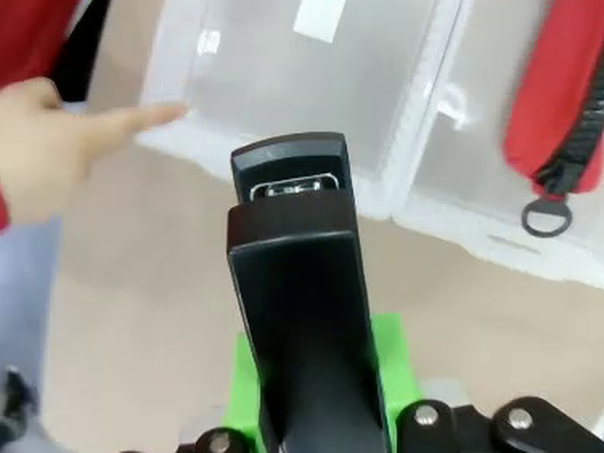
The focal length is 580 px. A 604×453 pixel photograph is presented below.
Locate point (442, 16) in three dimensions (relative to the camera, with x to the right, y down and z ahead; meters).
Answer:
(0.119, -0.175, 0.458)

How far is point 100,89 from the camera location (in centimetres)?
46.9

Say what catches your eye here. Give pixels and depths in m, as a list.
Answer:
- small black stapler (304, 314): 0.122 m

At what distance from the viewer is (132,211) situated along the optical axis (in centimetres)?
50.5

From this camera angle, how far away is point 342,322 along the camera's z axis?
0.122 meters

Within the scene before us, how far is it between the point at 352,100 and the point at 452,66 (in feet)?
0.295

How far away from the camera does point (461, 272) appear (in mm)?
512

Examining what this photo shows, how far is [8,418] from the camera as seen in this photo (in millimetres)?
1464

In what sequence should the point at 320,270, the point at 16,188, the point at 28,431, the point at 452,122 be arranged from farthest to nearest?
the point at 28,431 → the point at 452,122 → the point at 16,188 → the point at 320,270

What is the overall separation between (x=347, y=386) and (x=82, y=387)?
493mm

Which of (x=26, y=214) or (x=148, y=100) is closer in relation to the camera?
(x=26, y=214)

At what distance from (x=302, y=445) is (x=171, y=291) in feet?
1.335

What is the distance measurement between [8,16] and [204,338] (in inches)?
13.22

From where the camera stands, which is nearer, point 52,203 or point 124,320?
point 52,203

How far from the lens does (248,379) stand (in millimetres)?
129

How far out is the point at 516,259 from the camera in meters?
0.435

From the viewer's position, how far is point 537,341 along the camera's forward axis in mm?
530

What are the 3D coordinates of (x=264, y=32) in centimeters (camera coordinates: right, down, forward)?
(-3.2, -16.2, 46.9)
